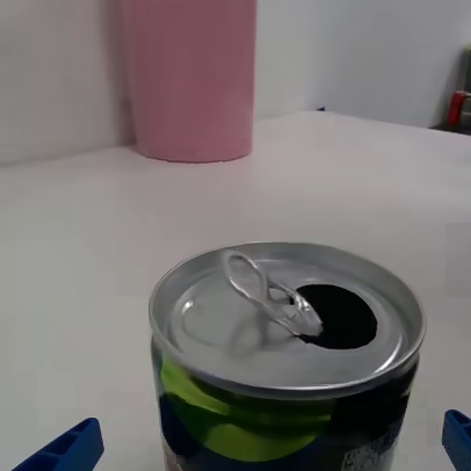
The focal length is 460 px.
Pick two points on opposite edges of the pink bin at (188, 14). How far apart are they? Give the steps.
True size ≈ 14.6 cm
Opposite edges: (125, 42), (254, 47)
Size in pixels = sqrt((254 - 125)^2 + (47 - 42)^2) = 129 px
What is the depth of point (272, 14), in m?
0.738
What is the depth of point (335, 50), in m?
0.905
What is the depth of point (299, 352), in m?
0.079
